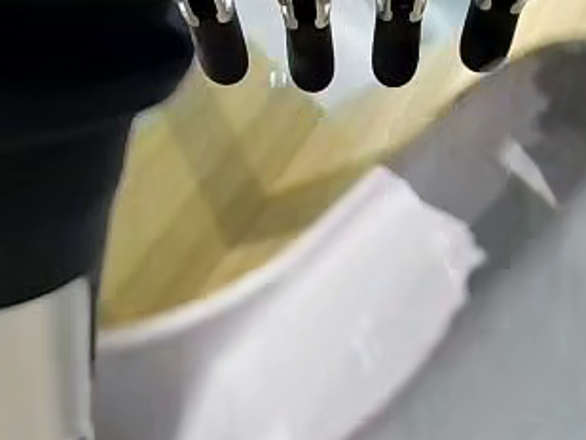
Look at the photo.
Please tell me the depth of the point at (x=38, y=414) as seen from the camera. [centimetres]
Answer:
Approximately 7.6 centimetres
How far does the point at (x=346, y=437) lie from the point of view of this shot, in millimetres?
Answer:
Approximately 100 millimetres
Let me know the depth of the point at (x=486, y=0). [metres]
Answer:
Approximately 0.127 metres
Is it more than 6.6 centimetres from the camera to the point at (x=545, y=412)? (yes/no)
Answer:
Yes
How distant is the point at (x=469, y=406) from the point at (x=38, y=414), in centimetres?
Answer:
Approximately 5.9 centimetres
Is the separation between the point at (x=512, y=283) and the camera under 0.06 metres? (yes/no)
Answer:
No
